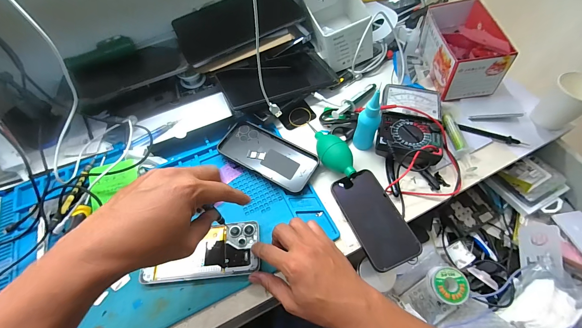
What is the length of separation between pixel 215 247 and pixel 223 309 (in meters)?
0.083

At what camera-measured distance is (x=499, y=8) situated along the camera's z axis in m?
1.139

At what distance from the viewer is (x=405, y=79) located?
556mm

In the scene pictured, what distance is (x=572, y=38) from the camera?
970 mm

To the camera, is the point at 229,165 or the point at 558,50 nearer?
the point at 229,165

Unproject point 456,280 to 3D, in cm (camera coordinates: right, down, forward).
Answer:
(25.7, 18.0, 41.3)

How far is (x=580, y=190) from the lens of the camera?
49.5 cm

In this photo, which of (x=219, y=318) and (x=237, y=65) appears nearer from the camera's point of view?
(x=219, y=318)

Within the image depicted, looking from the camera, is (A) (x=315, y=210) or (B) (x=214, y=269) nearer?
(B) (x=214, y=269)

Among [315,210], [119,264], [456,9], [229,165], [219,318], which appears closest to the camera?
[119,264]

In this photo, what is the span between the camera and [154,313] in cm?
35.5

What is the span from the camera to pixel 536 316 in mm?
381

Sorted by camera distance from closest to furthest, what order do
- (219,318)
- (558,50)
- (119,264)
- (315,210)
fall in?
(119,264) < (219,318) < (315,210) < (558,50)

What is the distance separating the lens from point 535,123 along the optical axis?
49.1 centimetres

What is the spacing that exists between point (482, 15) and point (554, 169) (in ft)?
1.077

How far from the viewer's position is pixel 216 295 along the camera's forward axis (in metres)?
0.363

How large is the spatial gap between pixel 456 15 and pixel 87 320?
825 mm

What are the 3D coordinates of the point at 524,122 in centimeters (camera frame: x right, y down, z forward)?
(43.3, -7.6, 49.3)

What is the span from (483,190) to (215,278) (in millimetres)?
522

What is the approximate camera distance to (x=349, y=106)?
0.503 metres

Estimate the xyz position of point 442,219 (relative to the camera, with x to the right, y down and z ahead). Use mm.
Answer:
(280, 102, 493)

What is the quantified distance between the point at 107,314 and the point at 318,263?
297 mm

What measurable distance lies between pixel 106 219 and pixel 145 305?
20.1 cm
